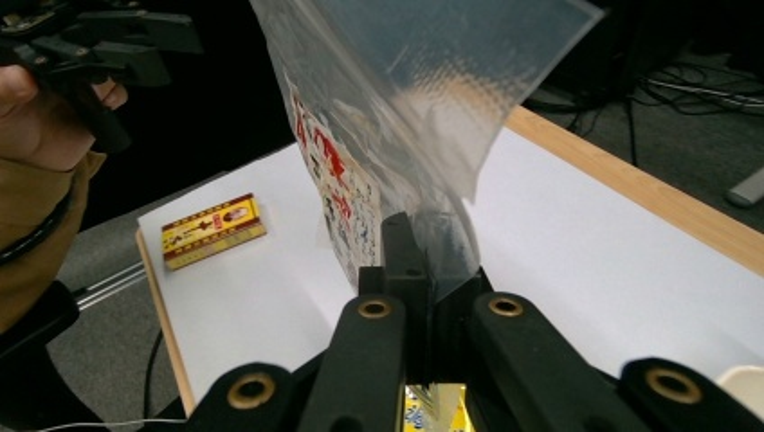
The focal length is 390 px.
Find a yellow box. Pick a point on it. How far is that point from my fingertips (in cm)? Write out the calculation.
Where the fingertips would meet: at (412, 239), depth ~ 11.2 cm
Yellow box: at (224, 225), depth ~ 47.7 cm
Forward = object depth - fingertip depth = 47.7 - 11.2 = 36.5 cm
Right of the fingertips ~ -20.0 cm
Down from the fingertips ~ 0.5 cm
Distance = sqrt(forward**2 + right**2 + down**2) = sqrt(36.5**2 + (-20.0)**2 + 0.5**2) = 41.6 cm
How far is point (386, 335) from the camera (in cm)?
6.3
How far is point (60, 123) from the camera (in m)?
0.301
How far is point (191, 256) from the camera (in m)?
0.467
